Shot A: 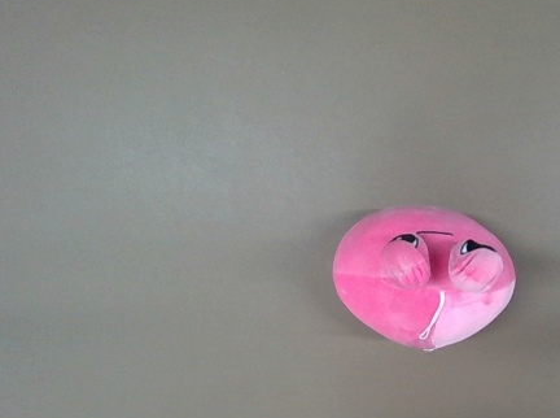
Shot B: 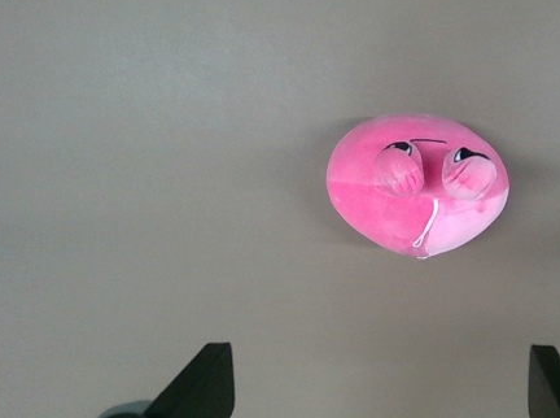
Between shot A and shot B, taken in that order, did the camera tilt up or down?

Down

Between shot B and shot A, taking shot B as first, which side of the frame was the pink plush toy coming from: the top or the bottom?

The top

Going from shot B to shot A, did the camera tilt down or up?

Up

